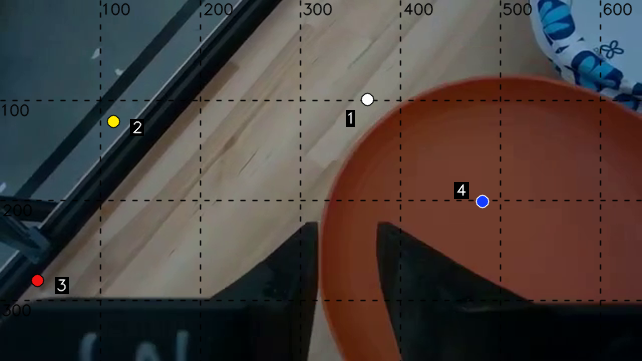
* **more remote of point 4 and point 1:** Point 1.
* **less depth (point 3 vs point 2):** Point 3.
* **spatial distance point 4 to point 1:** 145 millimeters.
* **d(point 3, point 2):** 1286 millimeters.
